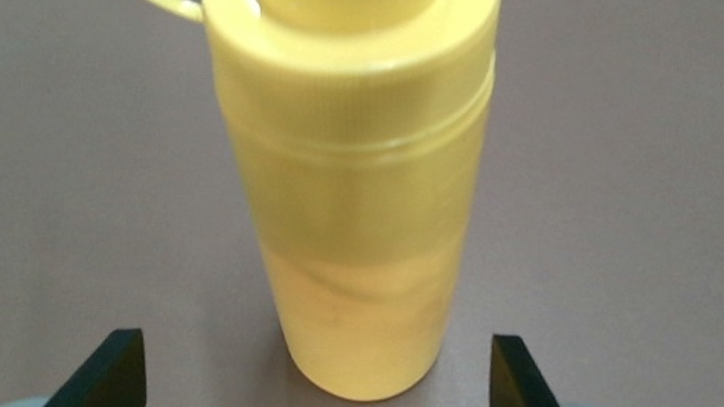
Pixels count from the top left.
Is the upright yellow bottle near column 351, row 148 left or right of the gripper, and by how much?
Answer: 0.8 centimeters right
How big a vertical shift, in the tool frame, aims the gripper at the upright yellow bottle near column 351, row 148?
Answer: 6.2 centimeters up
